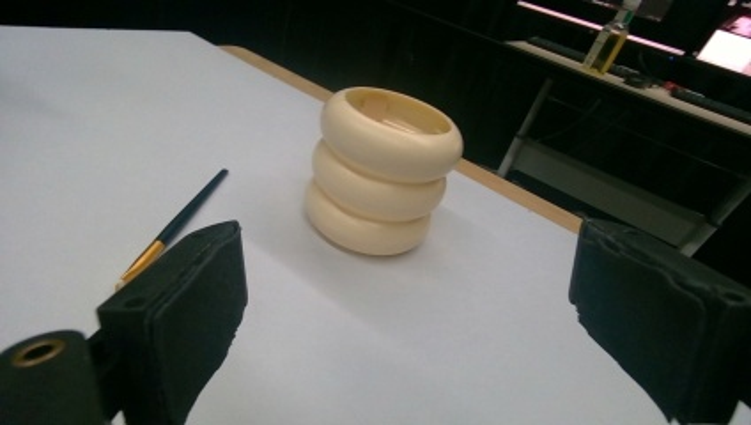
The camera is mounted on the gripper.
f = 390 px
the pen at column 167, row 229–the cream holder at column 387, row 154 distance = 6 inches
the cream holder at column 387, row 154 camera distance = 9 inches
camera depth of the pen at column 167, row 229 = 10 inches
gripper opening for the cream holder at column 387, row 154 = 4 inches
